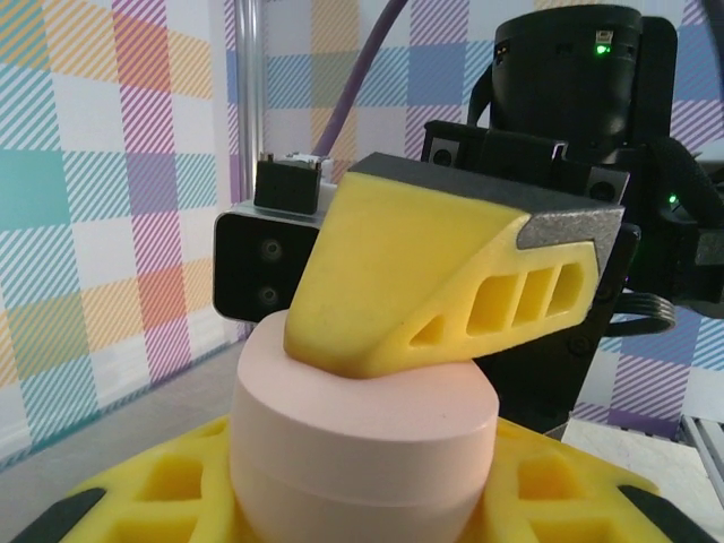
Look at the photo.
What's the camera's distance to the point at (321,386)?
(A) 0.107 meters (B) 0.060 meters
(B)
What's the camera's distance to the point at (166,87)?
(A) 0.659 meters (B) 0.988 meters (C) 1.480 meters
(A)
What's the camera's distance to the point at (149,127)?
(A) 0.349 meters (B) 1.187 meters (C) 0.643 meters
(C)
